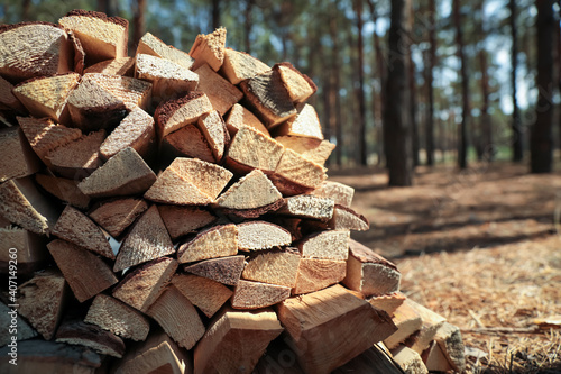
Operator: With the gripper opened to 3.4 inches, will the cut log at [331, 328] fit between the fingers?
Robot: no
